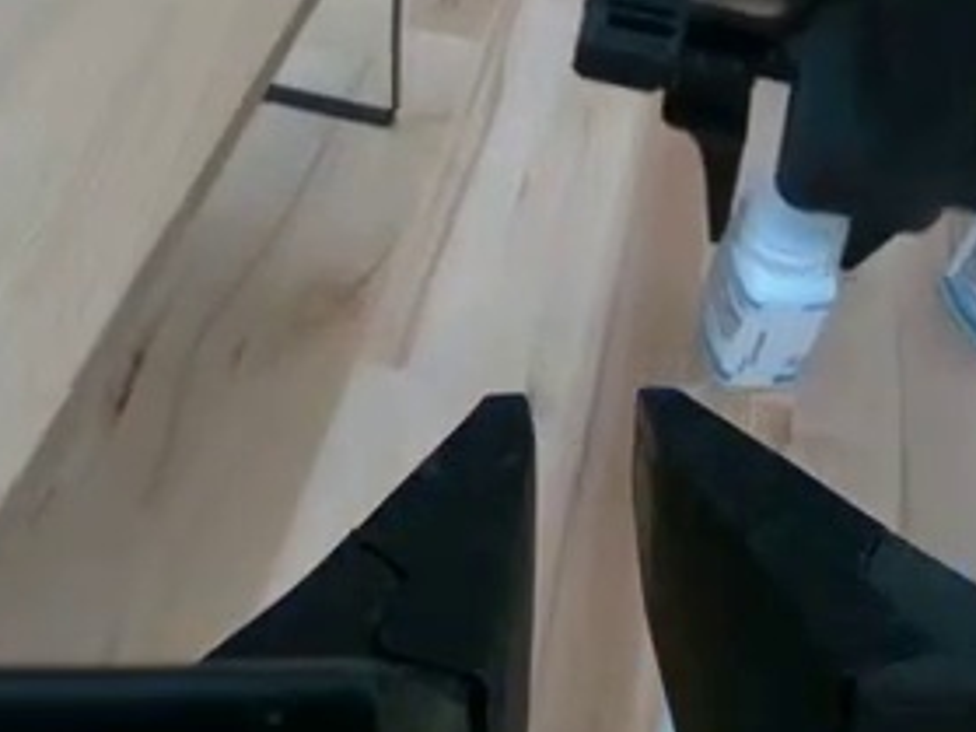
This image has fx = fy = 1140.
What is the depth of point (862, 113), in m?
0.299
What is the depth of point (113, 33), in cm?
35.2
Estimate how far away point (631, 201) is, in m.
0.532
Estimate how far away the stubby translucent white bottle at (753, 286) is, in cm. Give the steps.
Real size ≈ 4.7 cm
Endpoints: (711, 265), (823, 322)
Size in pixels = √((823 − 711)² + (322 − 265)²) = 126 px
Depth = focal length × real size ÷ size in pixels = 1140 × 4.7 ÷ 126 = 42.5 cm
